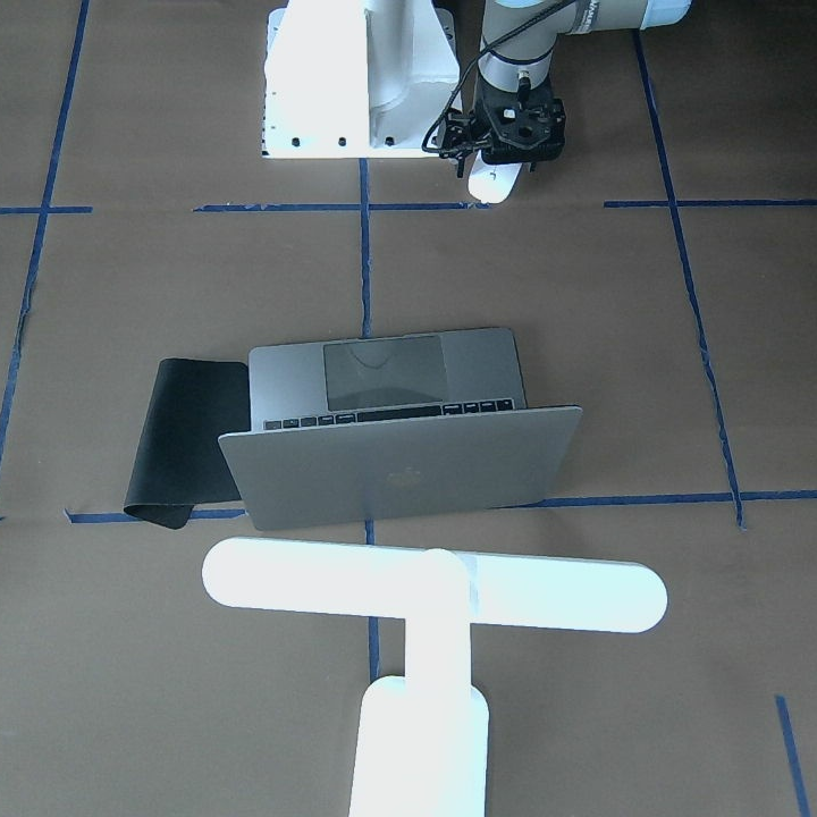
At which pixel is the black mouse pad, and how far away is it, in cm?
(180, 464), 83.9 cm
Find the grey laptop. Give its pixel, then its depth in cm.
(343, 434), 65.0 cm
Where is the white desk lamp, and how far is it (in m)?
(421, 744), 0.423 m
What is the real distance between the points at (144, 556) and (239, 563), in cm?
39.3
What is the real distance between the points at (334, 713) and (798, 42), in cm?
112.4
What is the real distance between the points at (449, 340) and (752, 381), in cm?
35.9
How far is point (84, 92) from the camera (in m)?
1.062
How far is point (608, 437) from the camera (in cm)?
88.3
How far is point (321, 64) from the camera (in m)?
1.009
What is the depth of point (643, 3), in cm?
73.2
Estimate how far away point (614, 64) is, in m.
1.123
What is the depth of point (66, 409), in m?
0.867
